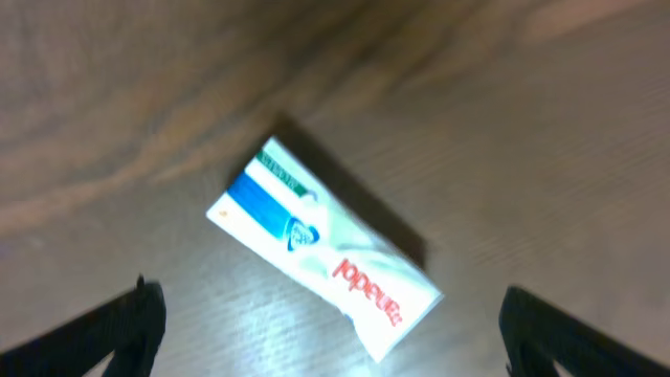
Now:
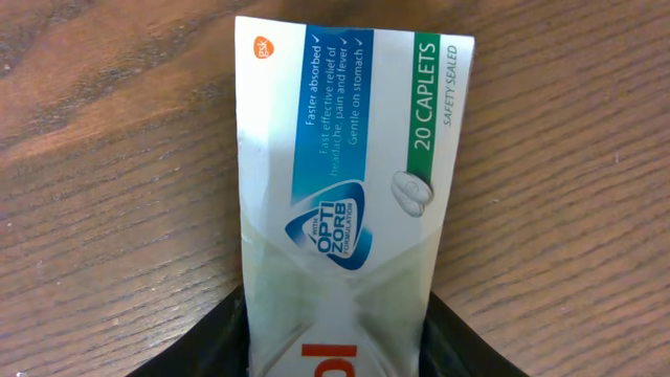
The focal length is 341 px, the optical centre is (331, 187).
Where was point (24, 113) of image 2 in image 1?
[160, 156]
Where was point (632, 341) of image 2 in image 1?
[486, 259]
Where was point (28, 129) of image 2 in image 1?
[163, 164]
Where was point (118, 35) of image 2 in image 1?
[206, 112]
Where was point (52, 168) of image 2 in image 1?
[177, 184]
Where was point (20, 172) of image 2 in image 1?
[160, 187]
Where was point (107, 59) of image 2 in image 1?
[201, 125]
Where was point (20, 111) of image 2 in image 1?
[158, 155]
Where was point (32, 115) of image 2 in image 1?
[164, 157]
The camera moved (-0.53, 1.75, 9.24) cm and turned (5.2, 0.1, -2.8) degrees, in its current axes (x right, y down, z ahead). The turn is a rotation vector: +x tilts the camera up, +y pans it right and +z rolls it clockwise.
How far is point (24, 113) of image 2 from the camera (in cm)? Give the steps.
In image 1: (160, 156)
Lens distortion: small
Without the rotation = (160, 156) rotated by (-5.2, -0.1, 2.8) degrees = (161, 179)
Parallax in x = 161 − 24 = 137 px
Pixels from centre = 161 − 331 = -170 px
Depth = (focal length × move right − pixels from centre × move ahead) / parallax = (341 × (-0.53) − (-170) × 9.24) / 137 = (-180.73 − (-1570.8)) / 137 = 1390.07 / 137 = 10.1 cm
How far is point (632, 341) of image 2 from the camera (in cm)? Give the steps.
In image 1: (486, 259)
Lens distortion: small
Without the rotation = (486, 259) rotated by (-5.2, -0.1, 2.8) degrees = (485, 300)
Parallax in x = 485 − 632 = -147 px
Pixels from centre = 485 − 331 = 154 px
Depth = (focal length × move right − pixels from centre × move ahead) / parallax = (341 × (-0.53) − 154 × 9.24) / (-147) = (-180.73 − 1422.96) / (-147) = -1603.69 / (-147) = 10.9 cm
